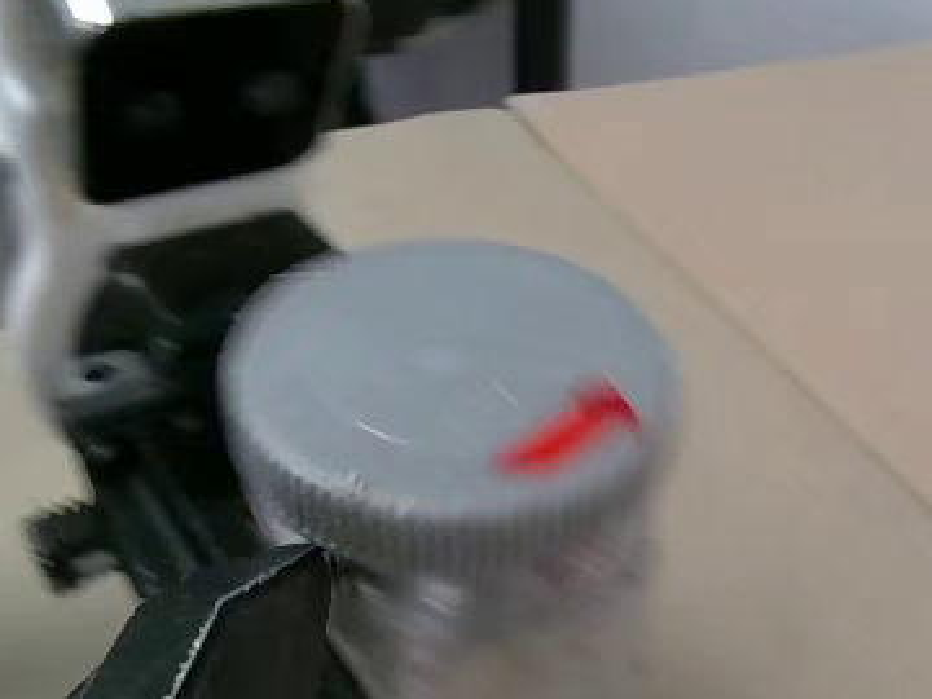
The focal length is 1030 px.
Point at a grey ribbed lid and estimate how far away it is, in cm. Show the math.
Location: (454, 405)
Edges: (223, 407), (676, 407)
Apparent span = 676 - 223 = 453 px
True span ≈ 4.9 cm
Distance = focal length * true span / apparent span = 1030 * 4.9 / 453 = 11.1 cm
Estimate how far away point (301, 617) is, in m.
0.094
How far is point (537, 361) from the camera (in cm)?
11.4
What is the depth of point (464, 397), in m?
0.107
